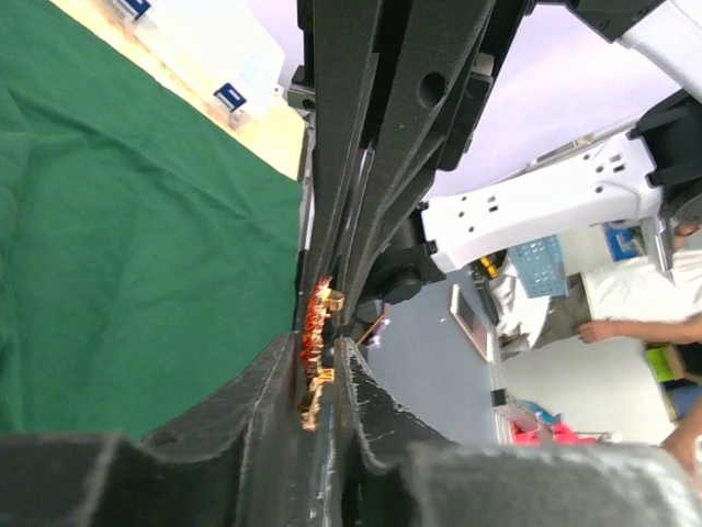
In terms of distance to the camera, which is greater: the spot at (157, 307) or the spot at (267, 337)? spot at (267, 337)
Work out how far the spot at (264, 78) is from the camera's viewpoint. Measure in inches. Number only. 20
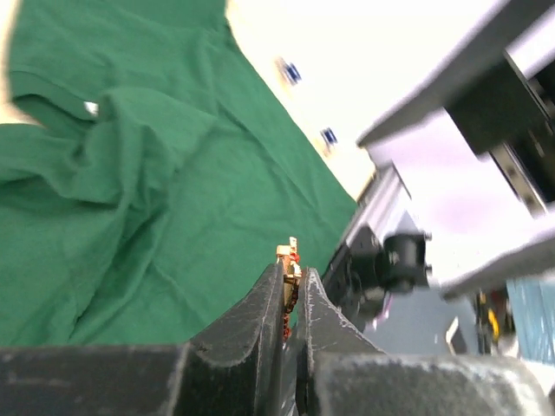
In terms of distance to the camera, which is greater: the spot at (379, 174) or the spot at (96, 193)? spot at (379, 174)
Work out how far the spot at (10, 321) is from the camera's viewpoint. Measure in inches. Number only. 11
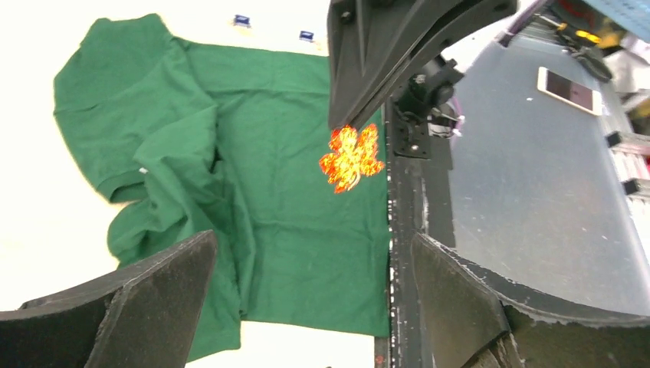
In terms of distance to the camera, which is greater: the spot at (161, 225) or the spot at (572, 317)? spot at (161, 225)
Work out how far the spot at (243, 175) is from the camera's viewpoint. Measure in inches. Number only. 20
